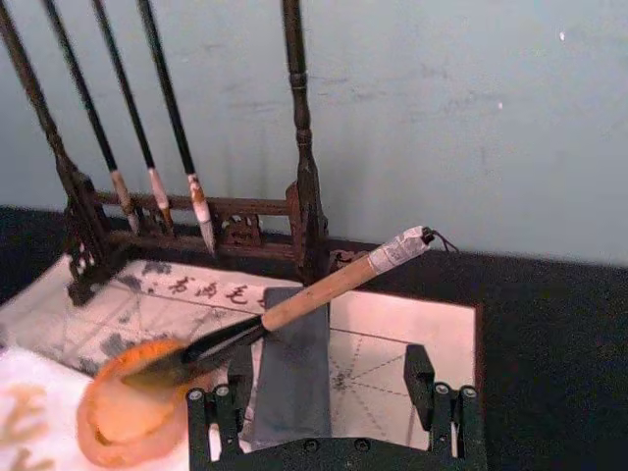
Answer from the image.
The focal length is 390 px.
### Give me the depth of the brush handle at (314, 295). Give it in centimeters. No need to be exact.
Around 23 centimeters

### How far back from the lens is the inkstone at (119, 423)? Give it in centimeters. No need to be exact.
Around 27 centimeters

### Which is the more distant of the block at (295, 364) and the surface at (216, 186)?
The surface at (216, 186)

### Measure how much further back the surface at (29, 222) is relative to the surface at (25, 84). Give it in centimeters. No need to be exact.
Around 28 centimeters

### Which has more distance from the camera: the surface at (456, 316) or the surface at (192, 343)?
The surface at (456, 316)

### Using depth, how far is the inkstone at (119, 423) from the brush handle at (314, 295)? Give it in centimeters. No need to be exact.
Around 17 centimeters

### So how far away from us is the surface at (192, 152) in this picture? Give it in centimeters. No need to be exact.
Around 48 centimeters

